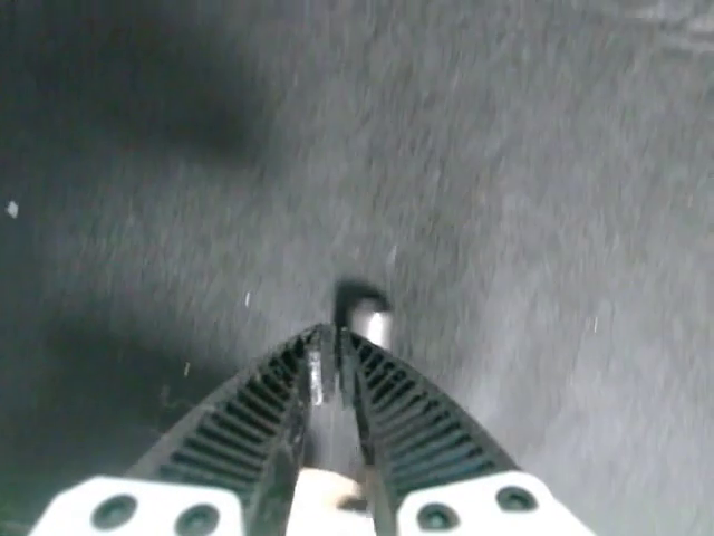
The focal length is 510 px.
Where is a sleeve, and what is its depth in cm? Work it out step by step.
Location: (369, 323)
Endpoints: (351, 310), (391, 331)
Apparent size = sqrt((391 - 351)^2 + (331 - 310)^2) = 45 px
Actual size ≈ 1.8 cm
Depth = focal length * actual size / apparent size = 510 * 1.8 / 45 = 20.4 cm
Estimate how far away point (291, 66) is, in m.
0.180
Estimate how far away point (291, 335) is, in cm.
19.9
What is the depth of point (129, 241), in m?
0.190
